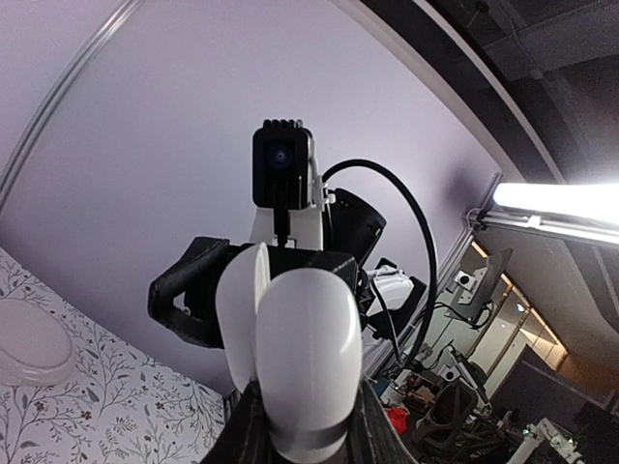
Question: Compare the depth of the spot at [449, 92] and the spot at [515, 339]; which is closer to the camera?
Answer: Should be the spot at [449, 92].

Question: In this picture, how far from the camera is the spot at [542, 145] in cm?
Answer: About 195 cm from the camera.

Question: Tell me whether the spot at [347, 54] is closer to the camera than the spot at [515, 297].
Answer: Yes.

